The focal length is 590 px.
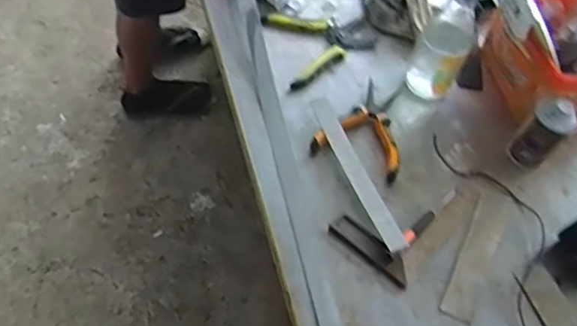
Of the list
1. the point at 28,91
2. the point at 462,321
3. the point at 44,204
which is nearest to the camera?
the point at 462,321

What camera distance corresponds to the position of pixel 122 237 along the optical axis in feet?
4.826

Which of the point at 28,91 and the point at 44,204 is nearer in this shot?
the point at 44,204

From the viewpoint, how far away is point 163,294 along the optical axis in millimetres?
1408

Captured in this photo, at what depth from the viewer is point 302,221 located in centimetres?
69.9

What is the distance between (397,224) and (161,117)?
1.109 meters

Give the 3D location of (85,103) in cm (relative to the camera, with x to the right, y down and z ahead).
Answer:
(-58.6, -17.1, 168.1)

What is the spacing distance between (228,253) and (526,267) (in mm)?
892

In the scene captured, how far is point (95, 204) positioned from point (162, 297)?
1.015ft

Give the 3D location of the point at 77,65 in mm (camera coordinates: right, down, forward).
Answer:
(-639, -295, 1758)

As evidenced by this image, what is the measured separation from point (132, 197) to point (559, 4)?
1093mm

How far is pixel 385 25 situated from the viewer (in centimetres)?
88.7

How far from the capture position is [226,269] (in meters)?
1.452

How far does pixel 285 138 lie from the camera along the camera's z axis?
0.763 metres

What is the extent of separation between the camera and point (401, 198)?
72.7 cm

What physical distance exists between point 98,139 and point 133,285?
17.46 inches

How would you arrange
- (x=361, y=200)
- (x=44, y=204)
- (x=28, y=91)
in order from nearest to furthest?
(x=361, y=200) < (x=44, y=204) < (x=28, y=91)

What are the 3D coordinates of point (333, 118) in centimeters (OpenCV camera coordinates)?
(5.9, -5.8, 77.4)

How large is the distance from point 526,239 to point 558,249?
1.46 inches

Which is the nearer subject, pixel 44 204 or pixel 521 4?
pixel 521 4

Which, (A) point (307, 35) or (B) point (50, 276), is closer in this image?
(A) point (307, 35)

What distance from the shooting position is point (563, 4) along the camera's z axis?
820 millimetres

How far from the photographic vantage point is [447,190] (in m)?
0.739
